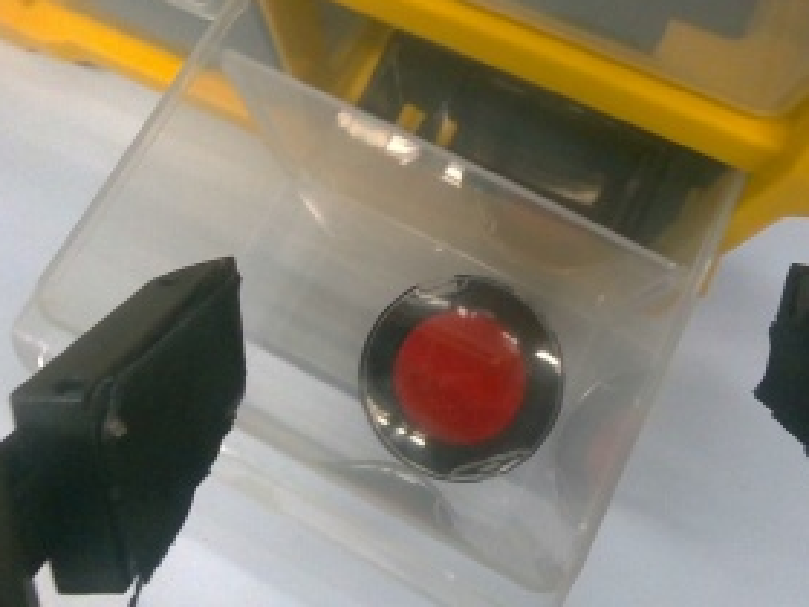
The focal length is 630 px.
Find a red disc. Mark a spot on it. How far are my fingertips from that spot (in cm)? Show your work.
Where the fingertips would meet: at (490, 295), depth ≈ 11.2 cm
Red disc: at (460, 371), depth ≈ 19.0 cm
Forward = object depth − fingertip depth = 19.0 − 11.2 = 7.8 cm
Right of the fingertips ≈ -0.3 cm
Down from the fingertips ≈ 2.7 cm
Total distance = √(forward² + right² + down²) = √(7.8² + (-0.3)² + 2.7²) = 8.3 cm
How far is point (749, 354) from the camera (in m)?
0.23
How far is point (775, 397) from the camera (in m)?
0.09
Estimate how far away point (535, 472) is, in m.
0.21
